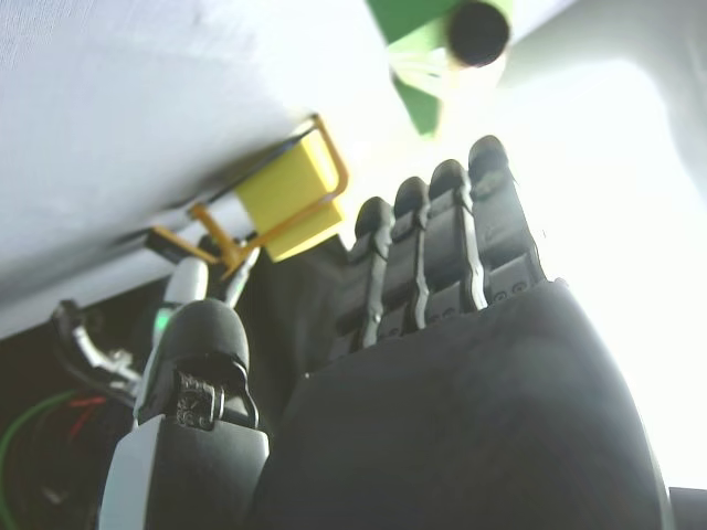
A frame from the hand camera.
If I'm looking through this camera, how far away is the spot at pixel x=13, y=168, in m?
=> 0.206 m.
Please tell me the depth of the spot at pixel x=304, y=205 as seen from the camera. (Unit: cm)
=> Close to 42.1 cm.
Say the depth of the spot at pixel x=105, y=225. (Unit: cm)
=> It's about 36.2 cm away.
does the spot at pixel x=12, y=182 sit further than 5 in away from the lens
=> Yep.
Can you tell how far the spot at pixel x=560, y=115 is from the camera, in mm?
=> Somewhere near 544 mm.
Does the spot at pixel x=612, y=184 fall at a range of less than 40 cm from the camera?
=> Nope.
